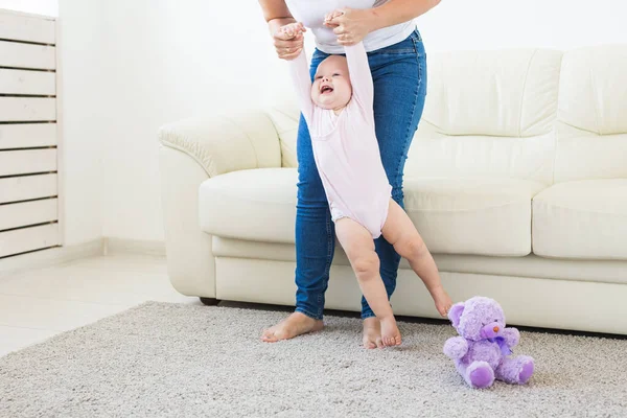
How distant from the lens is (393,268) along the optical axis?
204 cm

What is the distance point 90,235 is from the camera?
345 centimetres

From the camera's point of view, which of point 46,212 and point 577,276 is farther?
point 46,212

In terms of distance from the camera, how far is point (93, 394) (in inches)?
63.9

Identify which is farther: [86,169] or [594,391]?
[86,169]

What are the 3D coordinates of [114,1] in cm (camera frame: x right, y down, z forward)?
(-86, -89, 340)

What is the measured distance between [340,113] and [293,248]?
1.66ft

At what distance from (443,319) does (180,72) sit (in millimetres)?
1700

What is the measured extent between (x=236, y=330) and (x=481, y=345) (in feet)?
2.33

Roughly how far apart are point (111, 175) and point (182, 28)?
0.72 meters

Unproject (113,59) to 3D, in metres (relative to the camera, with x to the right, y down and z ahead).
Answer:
(-0.87, -0.65, 3.44)

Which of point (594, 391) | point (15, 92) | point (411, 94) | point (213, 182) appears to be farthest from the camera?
point (15, 92)

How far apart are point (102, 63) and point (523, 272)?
2188 millimetres

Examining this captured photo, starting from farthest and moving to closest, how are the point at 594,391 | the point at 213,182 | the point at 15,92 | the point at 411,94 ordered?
the point at 15,92 → the point at 213,182 → the point at 411,94 → the point at 594,391

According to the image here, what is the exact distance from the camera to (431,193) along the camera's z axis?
2.06 m

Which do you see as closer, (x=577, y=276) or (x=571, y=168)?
(x=577, y=276)

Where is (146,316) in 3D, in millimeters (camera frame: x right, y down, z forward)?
(-478, 307, 2268)

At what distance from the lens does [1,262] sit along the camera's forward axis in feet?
9.73

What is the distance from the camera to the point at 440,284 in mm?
1947

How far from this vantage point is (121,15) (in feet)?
11.1

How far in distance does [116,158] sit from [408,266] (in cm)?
179

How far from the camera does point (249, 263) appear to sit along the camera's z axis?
2.33 m

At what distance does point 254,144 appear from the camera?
259 centimetres
